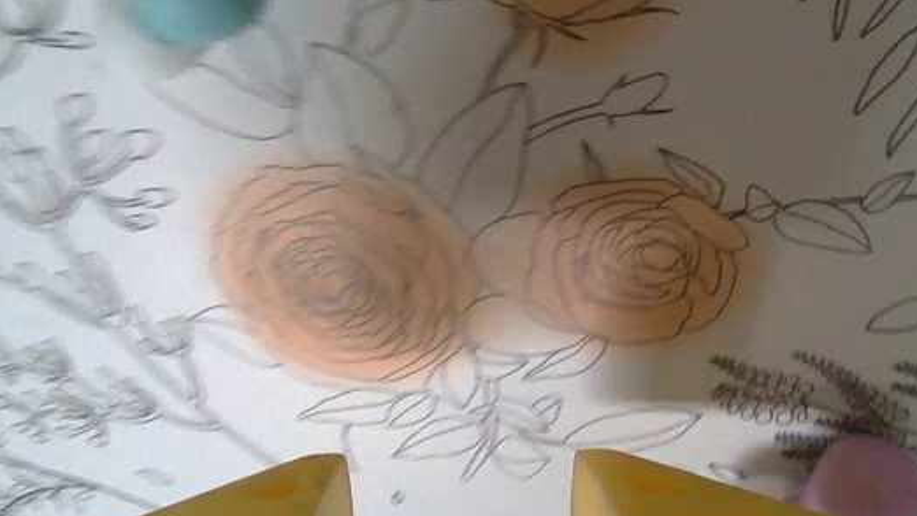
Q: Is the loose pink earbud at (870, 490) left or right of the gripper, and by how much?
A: Close to 0.055 metres right.
